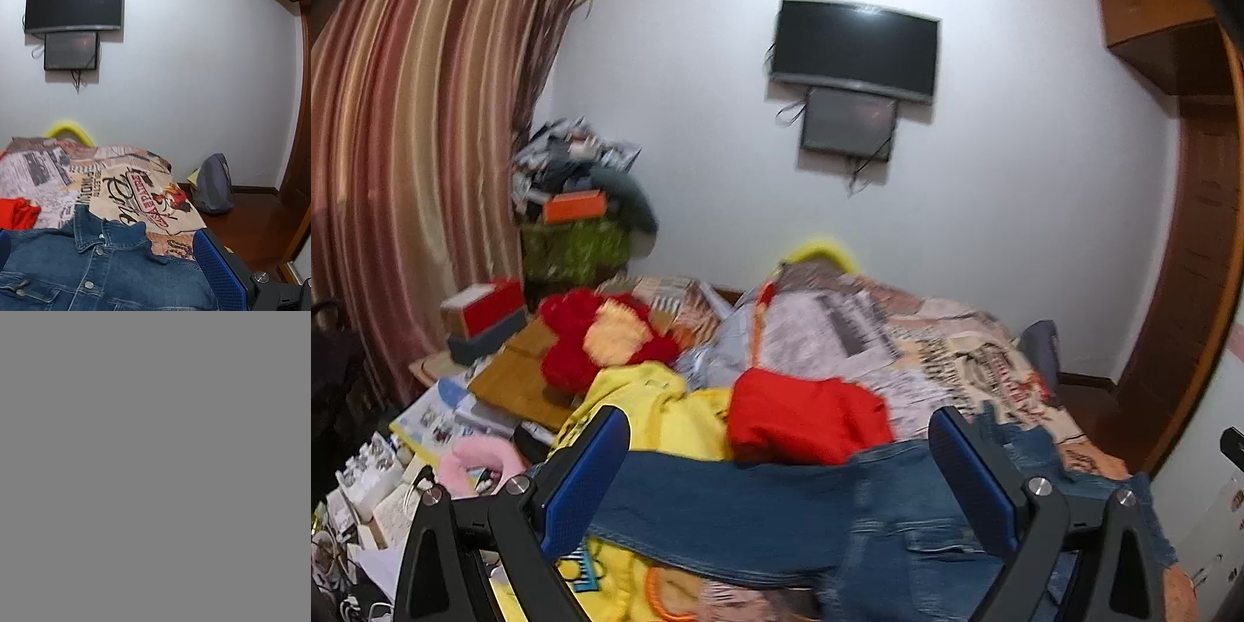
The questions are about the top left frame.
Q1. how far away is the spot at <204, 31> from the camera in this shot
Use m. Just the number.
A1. 1.521

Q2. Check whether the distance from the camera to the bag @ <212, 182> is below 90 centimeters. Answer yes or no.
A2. no

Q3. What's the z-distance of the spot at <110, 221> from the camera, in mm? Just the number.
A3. 499

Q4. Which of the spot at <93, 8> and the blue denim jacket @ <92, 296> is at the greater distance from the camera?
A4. spot at <93, 8>

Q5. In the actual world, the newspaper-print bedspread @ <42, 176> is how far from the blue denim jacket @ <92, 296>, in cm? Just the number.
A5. 55.0

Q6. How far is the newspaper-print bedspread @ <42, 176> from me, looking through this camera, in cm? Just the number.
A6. 72.0

